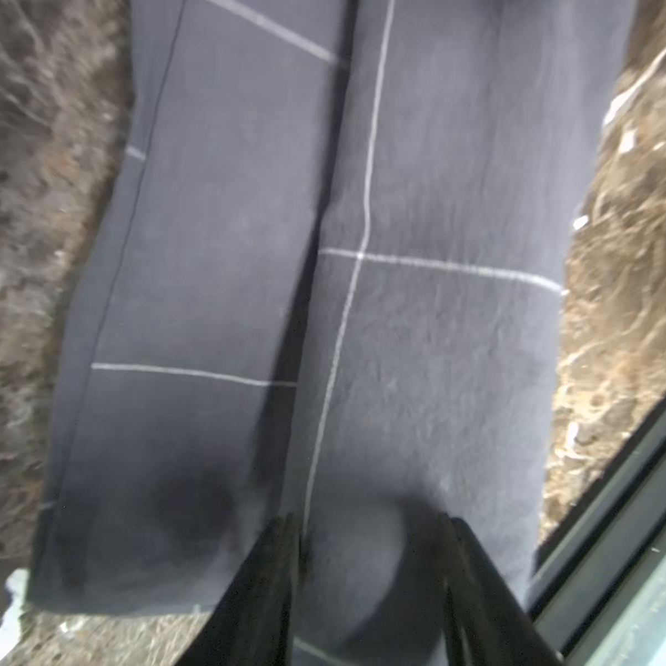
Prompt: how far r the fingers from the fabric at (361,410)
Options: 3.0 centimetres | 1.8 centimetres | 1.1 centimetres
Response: 3.0 centimetres

